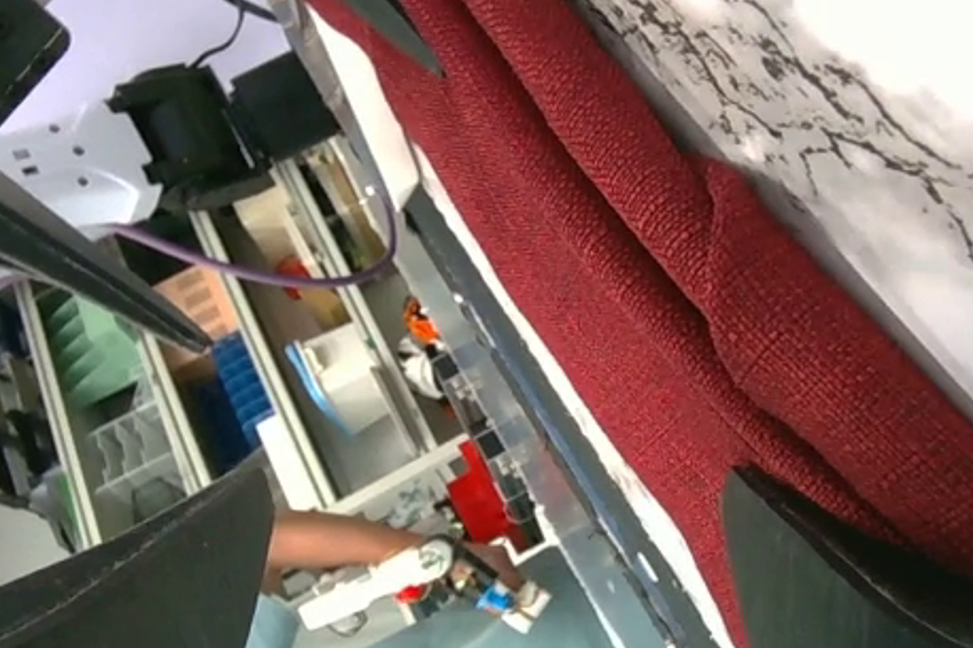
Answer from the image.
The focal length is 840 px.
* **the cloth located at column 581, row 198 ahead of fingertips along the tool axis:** 1.1 inches
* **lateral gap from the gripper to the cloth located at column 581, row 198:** right: 0.6 inches
